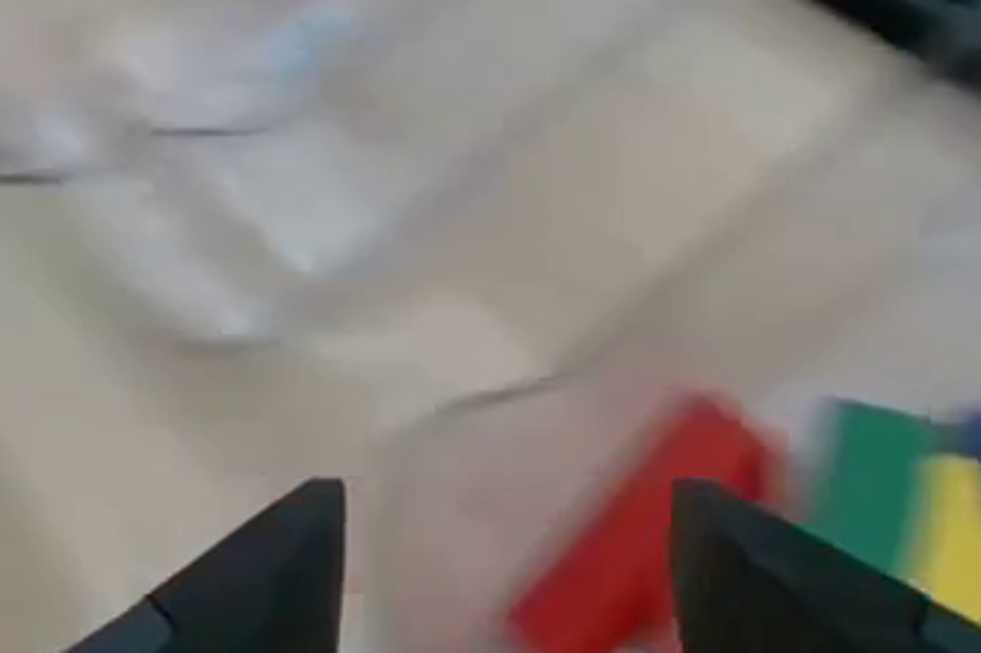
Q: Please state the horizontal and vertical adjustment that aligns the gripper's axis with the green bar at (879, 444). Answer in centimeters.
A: 9.8 cm right, then 4.4 cm down
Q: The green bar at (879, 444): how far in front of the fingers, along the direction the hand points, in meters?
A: 0.108 m
